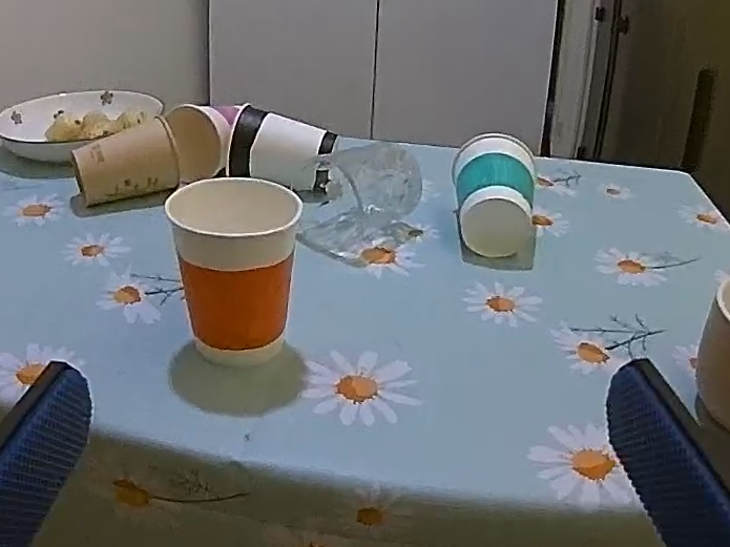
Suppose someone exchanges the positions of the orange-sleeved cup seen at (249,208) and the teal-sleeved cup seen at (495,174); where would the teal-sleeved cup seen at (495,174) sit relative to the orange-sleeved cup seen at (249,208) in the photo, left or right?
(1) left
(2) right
1

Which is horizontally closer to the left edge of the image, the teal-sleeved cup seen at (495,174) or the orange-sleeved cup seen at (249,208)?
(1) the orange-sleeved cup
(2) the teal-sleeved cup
1

